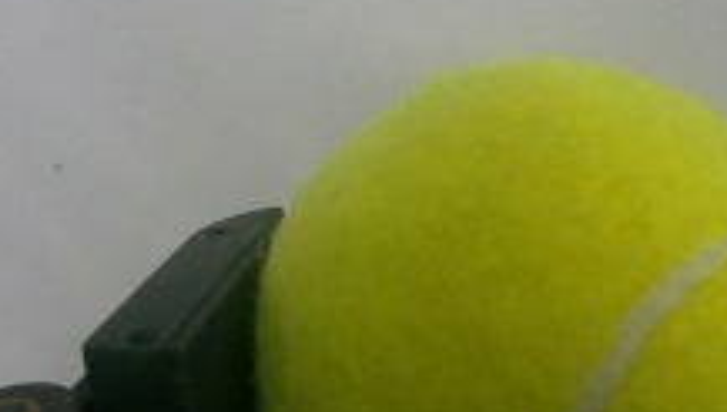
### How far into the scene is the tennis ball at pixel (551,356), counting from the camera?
5.8 cm

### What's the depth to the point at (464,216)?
6.4 cm

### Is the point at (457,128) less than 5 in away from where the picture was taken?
yes

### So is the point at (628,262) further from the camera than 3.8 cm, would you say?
yes

